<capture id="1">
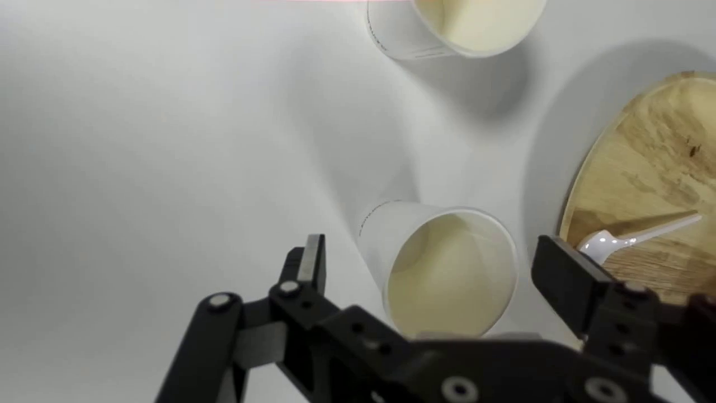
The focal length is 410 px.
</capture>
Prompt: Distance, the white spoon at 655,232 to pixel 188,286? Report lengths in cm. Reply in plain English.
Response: Around 38.0 centimeters.

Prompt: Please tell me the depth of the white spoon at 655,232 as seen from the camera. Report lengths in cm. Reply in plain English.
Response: The camera is 35.6 centimeters from the white spoon at 655,232.

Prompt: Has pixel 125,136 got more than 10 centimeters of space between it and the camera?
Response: yes

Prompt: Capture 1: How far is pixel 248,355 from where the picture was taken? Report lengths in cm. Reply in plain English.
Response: The depth is 11.0 centimeters.

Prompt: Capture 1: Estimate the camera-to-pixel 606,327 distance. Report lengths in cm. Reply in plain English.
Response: Looks like 9.8 centimeters.

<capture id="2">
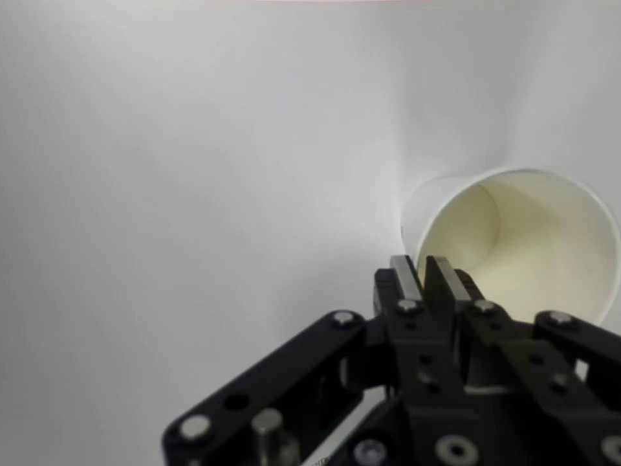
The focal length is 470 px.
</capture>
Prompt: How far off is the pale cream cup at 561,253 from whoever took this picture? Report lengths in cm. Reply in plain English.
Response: 20.3 centimeters.

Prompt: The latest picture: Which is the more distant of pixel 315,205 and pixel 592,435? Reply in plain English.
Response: Pixel 315,205 is deeper.

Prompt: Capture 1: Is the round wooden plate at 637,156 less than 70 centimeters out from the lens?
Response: yes

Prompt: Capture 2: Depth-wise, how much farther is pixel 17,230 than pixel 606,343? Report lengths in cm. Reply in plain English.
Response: That's about 13.6 centimeters.

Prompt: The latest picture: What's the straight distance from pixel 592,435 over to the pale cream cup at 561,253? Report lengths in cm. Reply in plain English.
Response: roughly 14.6 centimeters

